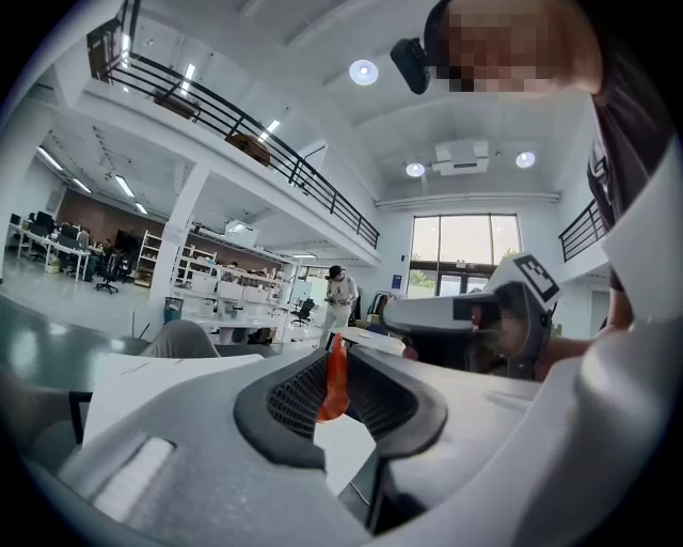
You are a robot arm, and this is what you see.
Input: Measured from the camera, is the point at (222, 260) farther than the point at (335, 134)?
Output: Yes
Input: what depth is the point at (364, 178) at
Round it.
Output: Approximately 4.7 m
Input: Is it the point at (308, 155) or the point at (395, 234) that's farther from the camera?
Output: The point at (395, 234)
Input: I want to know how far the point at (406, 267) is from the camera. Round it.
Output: Approximately 5.0 m
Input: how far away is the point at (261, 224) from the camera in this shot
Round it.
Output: Approximately 3.6 m
